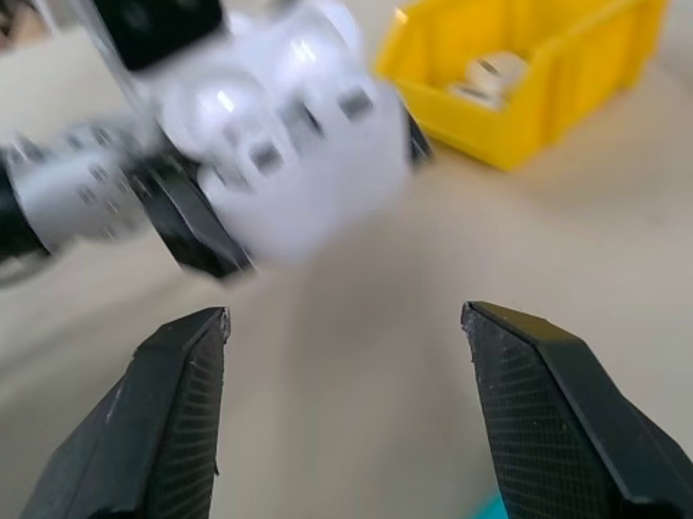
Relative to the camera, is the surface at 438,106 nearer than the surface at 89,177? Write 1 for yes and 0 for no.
0
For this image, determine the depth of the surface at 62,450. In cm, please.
The depth of the surface at 62,450 is 6.3 cm.
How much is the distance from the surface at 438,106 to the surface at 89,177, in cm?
distance from the surface at 438,106 to the surface at 89,177 is roughly 21.4 cm
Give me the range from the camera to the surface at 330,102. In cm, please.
The surface at 330,102 has a depth from the camera of 14.1 cm.
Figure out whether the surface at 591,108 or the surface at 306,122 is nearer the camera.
Depth-wise, of the surface at 306,122 and the surface at 591,108, the nearer is the surface at 306,122.
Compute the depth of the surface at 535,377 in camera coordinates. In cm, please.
Measured from the camera, the surface at 535,377 is 7.5 cm away.
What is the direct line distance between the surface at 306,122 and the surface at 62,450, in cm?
The surface at 62,450 lies at a distance from the surface at 306,122 of about 9.9 cm.
